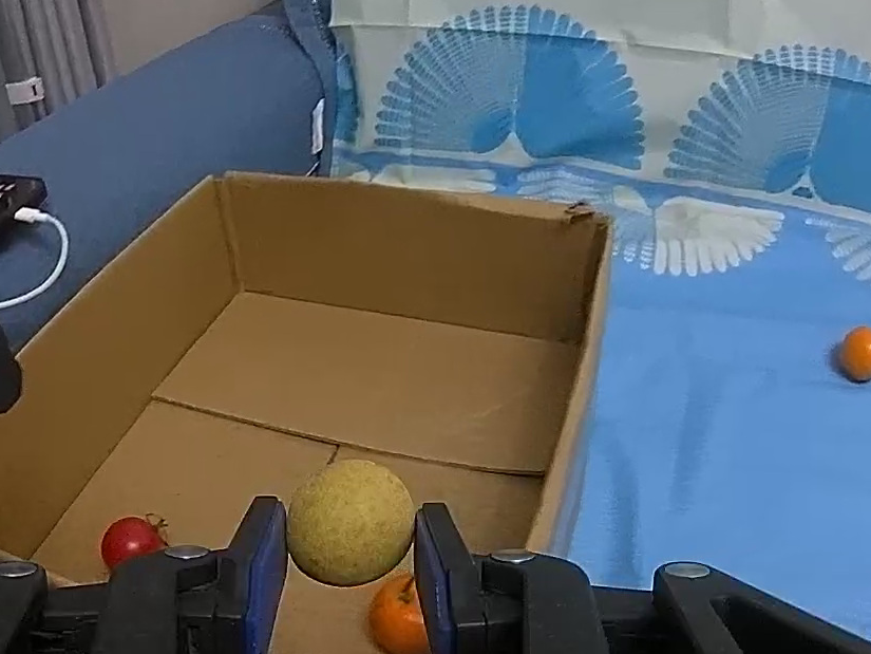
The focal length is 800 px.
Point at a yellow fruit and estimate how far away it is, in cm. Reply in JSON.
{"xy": [349, 515], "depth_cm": 12.8}
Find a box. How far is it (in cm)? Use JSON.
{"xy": [280, 329], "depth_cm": 56.1}
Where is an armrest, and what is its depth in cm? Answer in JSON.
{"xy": [227, 100], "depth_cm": 67.0}
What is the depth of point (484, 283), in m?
0.520
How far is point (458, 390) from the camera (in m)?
0.495
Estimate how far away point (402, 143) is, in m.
0.790
